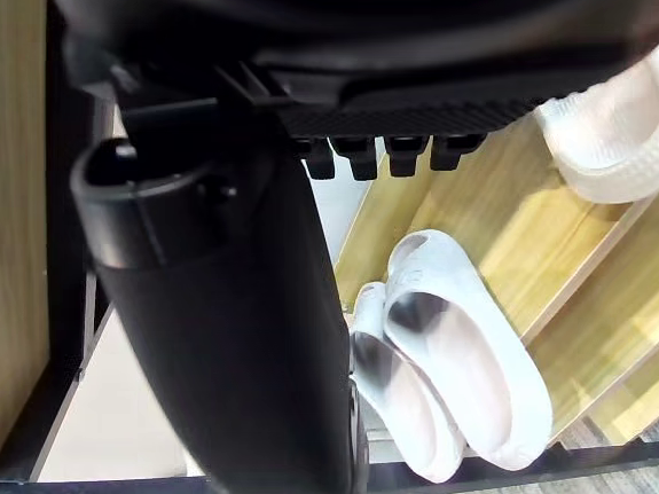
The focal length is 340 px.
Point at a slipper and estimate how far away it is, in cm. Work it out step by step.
Position in the image: (424, 285)
Edge pixels: (395, 248), (536, 459)
Apparent size = √((536 - 395)² + (459 - 248)²) = 254 px
Actual size ≈ 23.4 cm
Depth = focal length × actual size / apparent size = 340 × 23.4 / 254 = 31.3 cm
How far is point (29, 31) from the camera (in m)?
0.183
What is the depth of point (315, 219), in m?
0.076
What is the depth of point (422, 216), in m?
0.422
